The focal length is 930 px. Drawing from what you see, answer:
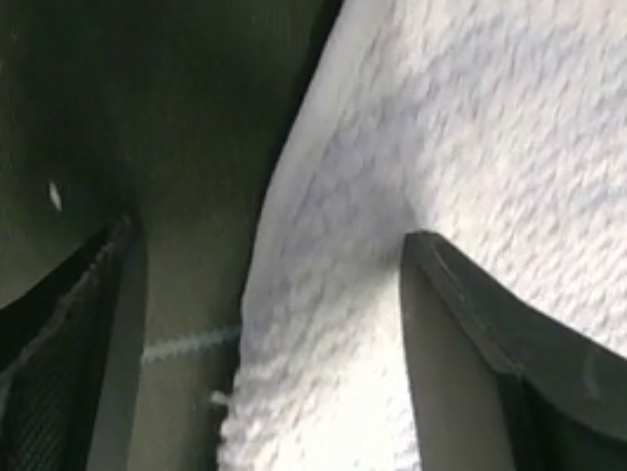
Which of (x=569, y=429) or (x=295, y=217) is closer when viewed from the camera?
(x=569, y=429)

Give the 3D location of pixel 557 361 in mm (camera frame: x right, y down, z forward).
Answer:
(23, 12, 91)

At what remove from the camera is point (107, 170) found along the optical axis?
145 millimetres

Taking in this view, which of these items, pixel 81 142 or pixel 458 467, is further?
pixel 81 142

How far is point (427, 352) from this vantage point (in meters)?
0.124

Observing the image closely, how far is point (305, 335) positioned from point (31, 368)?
81mm

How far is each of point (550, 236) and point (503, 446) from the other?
89 mm

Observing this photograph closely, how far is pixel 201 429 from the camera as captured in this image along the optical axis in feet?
0.585

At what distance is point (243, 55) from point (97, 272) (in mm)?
41

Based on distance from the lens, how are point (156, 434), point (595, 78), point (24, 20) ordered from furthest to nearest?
point (156, 434)
point (595, 78)
point (24, 20)

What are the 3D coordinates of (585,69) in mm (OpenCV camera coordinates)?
(45, -28, 153)

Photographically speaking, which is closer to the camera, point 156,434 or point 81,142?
point 81,142

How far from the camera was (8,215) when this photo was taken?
0.144m

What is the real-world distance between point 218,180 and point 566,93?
60 mm

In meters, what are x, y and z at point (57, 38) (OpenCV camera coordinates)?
(-0.037, -0.029, 0.131)

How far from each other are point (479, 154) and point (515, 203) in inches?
0.50

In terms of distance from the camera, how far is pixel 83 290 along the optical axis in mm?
113

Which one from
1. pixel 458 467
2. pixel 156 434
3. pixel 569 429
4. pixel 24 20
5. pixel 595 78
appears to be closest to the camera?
pixel 569 429

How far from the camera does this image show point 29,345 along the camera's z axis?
95 mm

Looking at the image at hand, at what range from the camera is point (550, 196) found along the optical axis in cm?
16.3

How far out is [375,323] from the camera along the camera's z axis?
0.553 feet

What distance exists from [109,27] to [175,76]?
0.042ft

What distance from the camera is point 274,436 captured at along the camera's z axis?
17.5 centimetres
